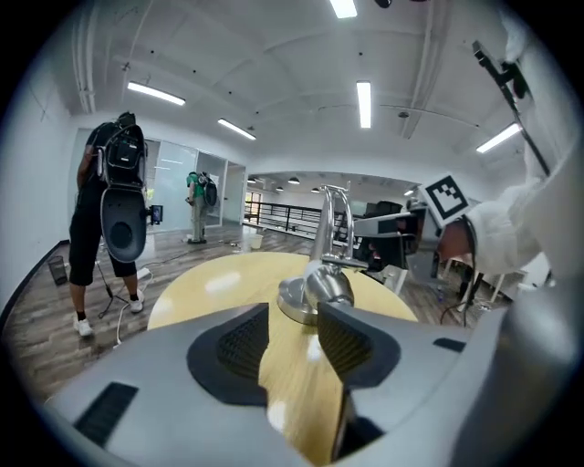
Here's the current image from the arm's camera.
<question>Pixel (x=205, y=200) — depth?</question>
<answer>2.4 m</answer>
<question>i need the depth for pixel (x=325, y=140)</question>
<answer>3.7 m</answer>
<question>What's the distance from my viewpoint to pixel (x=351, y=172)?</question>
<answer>3.5 m</answer>
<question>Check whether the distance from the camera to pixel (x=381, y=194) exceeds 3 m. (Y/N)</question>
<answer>Y</answer>
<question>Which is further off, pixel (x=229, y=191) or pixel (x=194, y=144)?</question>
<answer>Pixel (x=229, y=191)</answer>
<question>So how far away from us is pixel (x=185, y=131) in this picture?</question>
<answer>2.7 m</answer>
